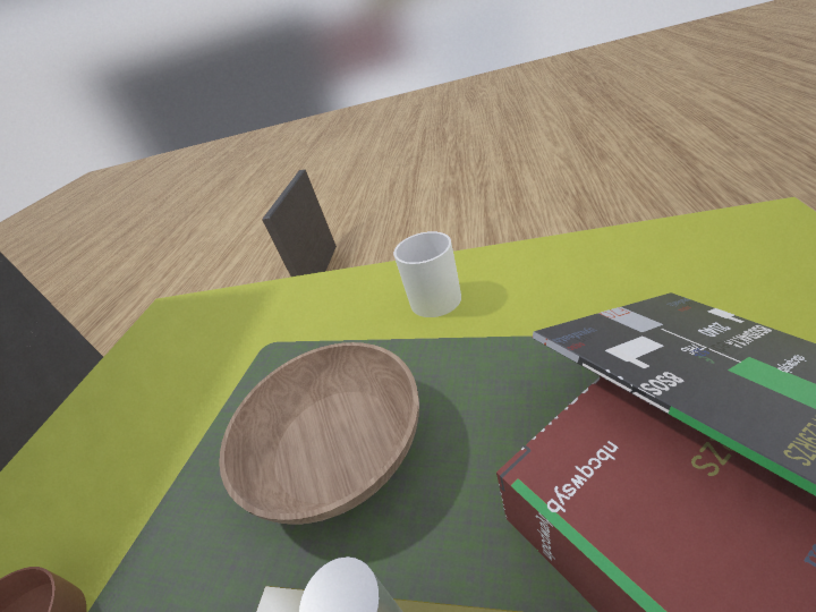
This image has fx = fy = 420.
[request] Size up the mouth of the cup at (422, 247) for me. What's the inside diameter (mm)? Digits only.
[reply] 44
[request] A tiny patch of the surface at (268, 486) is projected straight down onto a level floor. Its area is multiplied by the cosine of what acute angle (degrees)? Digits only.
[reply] 42
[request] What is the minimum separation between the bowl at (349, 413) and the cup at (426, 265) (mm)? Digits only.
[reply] 70
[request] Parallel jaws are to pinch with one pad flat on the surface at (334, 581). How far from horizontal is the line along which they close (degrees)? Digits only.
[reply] 90
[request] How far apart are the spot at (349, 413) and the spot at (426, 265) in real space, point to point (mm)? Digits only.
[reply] 122
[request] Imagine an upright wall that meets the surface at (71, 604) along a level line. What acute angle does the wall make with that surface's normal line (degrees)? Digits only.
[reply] 88
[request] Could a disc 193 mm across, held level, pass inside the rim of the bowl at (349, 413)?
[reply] No.
